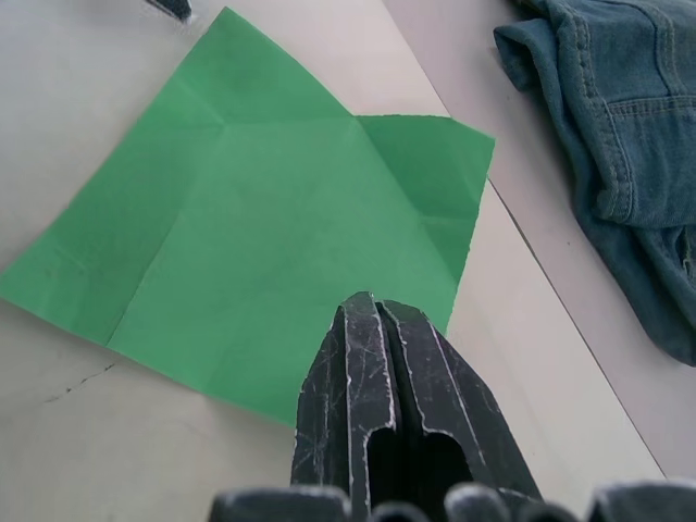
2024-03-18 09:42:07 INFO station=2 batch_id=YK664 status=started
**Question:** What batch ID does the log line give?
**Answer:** The batch ID is YK664.

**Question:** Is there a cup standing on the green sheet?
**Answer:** No, there isn't.

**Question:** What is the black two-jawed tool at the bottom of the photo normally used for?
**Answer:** It is used for gripping and picking up objects.

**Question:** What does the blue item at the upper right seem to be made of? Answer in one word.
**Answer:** Denim

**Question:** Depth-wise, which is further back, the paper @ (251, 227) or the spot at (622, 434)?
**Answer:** Looks like the spot at (622, 434).

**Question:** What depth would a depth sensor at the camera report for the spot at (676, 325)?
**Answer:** I'd estimate 26.4 cm.

